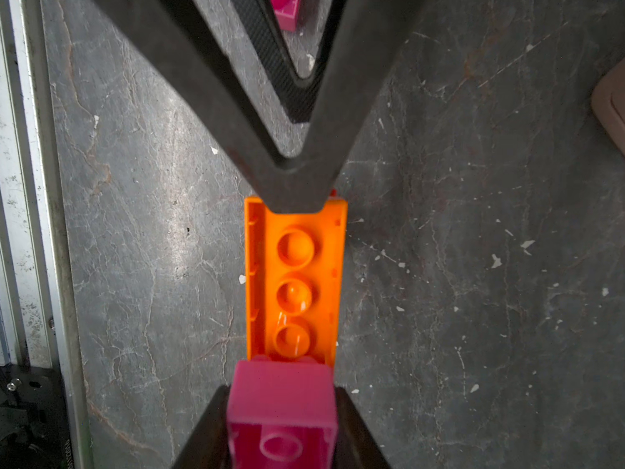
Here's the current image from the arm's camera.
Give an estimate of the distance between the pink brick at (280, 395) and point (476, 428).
277 mm
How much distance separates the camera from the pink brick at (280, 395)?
81 mm
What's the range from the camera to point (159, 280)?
225 mm
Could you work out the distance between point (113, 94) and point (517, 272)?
329 mm
